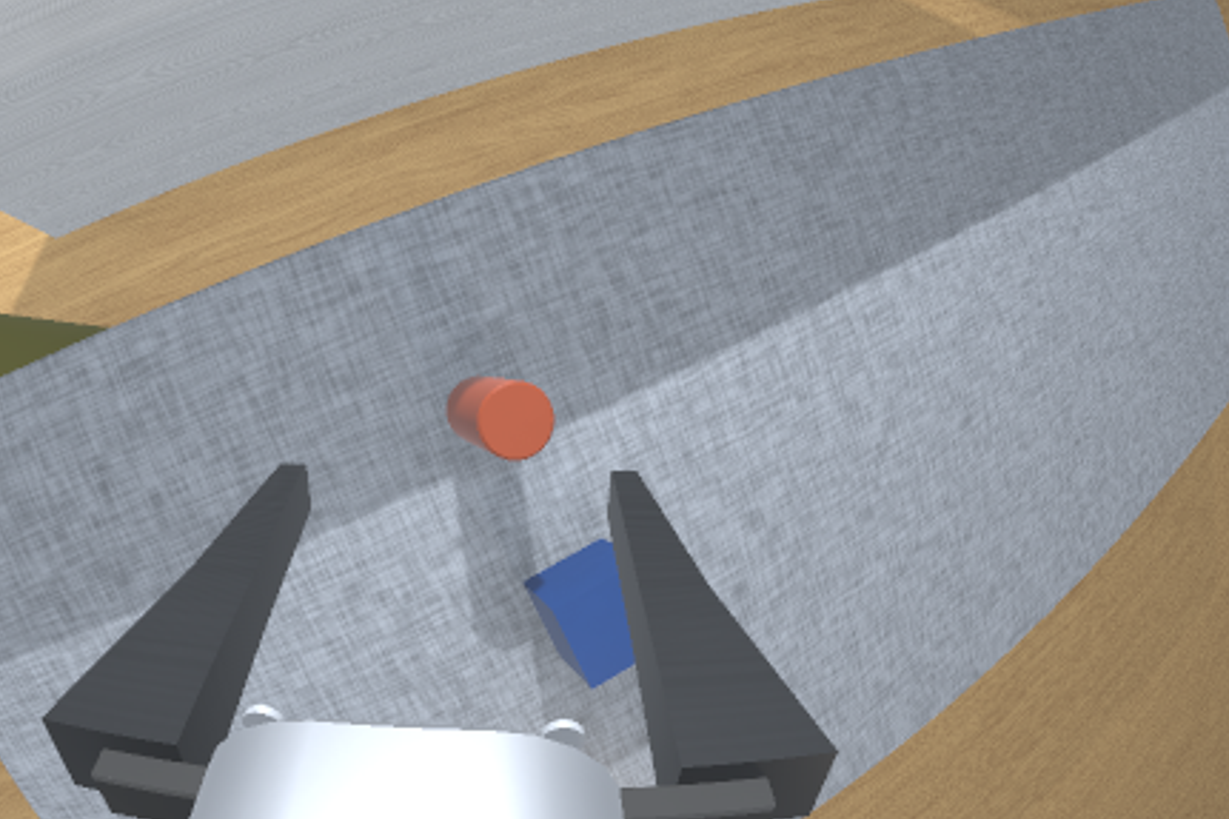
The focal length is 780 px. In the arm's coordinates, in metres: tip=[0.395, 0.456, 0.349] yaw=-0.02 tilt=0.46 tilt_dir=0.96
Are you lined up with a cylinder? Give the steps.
Cylinder: pixel (500, 415)
Spot straight below the gripper: (358, 406)
Offset right in the image ≈ 0.061 m
Offset up in the image ≈ 0.001 m
Image right, in the arm's axes = (cos(yaw), sin(yaw)) = (cos(-0.02), sin(-0.02)) = (1.000, -0.020)
Image up, in the arm's axes = (-sin(yaw), cos(yaw)) = (0.020, 1.000)
Move = offset right × image right + offset up × image up = 0.061 × (1.000, -0.020) + 0.001 × (0.020, 1.000) = (0.061, 0.000) m
Goal = tip + move = (0.395, 0.456) + (0.061, 0.000) = (0.456, 0.456) m
Distance to move = √(0.061² + 0.000²) = 0.061 m
Lined up (within 0.02 m)? 0.061 ≥ 0.02, so no
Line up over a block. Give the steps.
Block: pixel (585, 612)
Spot straight below the gripper: (358, 406)
Offset right in the image ≈ 0.117 m
Offset up in the image ≈ -0.109 m
Image right, in the arm's axes = (cos(yaw), sin(yaw)) = (cos(-0.02), sin(-0.02)) = (1.000, -0.020)
Image up, in the arm's axes = (-sin(yaw), cos(yaw)) = (0.020, 1.000)
Move = offset right × image right + offset up × image up = 0.117 × (1.000, -0.020) + (-0.109) × (0.020, 1.000) = (0.115, -0.111) m
Goal = tip + move = (0.395, 0.456) + (0.115, -0.111) = (0.510, 0.345) m
Distance to move = √(0.115² + (-0.111)²) = 0.160 m
Already lined up (within 0.02 m)? 0.160 ≥ 0.02, so no
